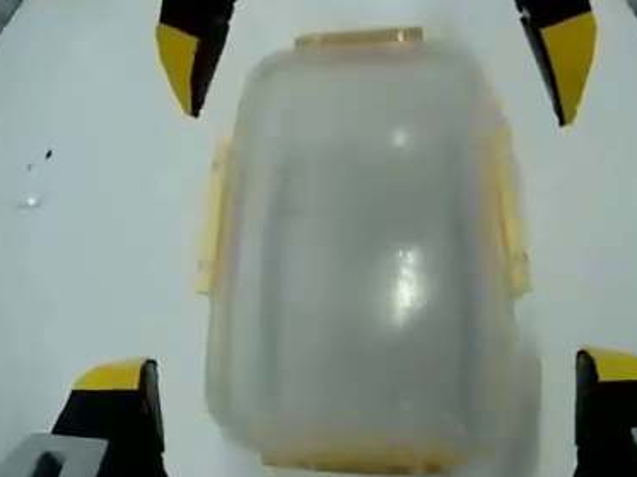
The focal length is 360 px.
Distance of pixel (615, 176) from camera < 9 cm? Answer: No
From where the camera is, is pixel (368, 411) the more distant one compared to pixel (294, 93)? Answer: No
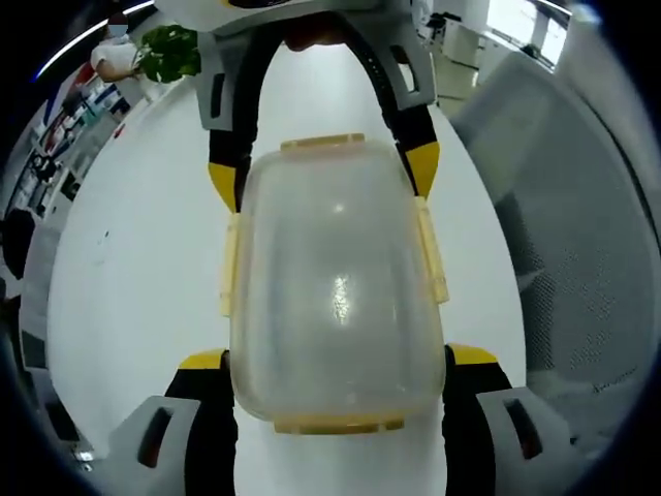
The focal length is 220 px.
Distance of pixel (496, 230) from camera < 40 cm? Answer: Yes
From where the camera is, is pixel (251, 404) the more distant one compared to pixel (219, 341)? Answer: No
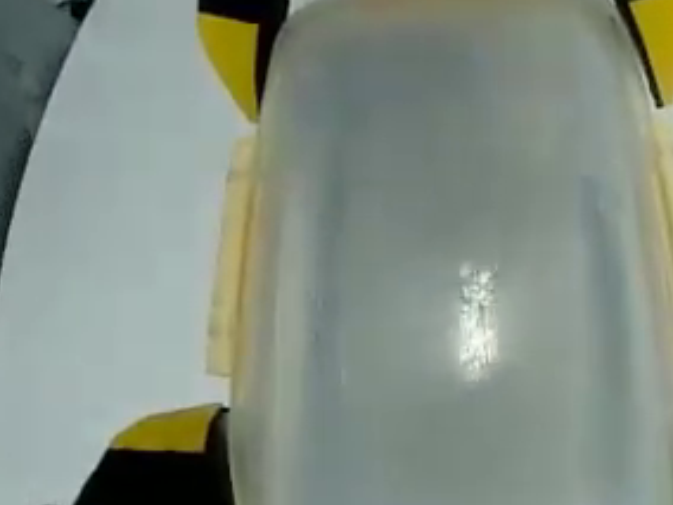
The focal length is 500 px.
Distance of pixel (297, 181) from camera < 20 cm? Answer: Yes
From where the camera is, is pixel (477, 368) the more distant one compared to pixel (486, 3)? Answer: No
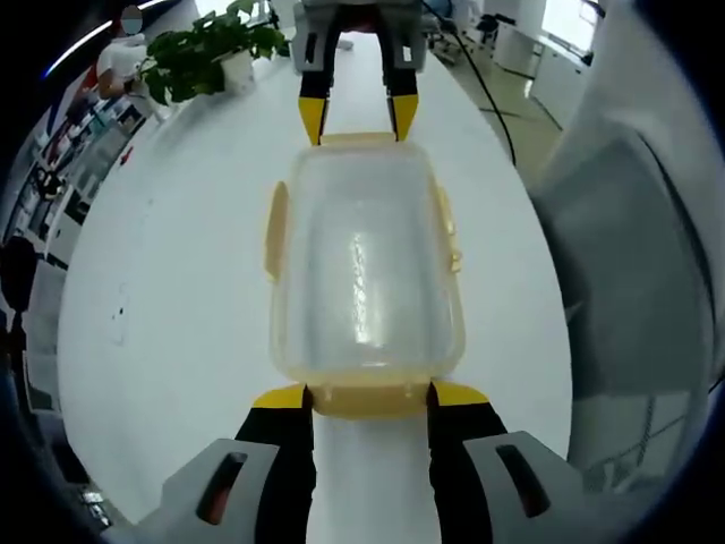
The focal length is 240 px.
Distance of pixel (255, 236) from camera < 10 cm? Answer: No
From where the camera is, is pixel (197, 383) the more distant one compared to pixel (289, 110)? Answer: No
